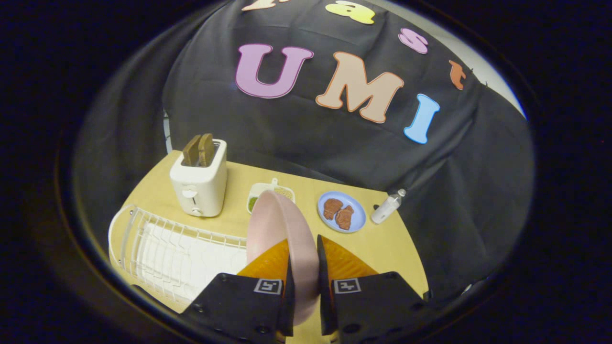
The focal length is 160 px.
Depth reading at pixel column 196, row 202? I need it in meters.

0.327 m

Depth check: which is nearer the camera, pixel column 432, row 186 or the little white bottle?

The little white bottle

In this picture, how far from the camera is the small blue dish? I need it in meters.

0.558 m

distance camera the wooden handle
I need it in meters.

No wooden handle in this image

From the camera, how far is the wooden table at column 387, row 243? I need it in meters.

0.507 m

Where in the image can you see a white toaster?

column 199, row 184

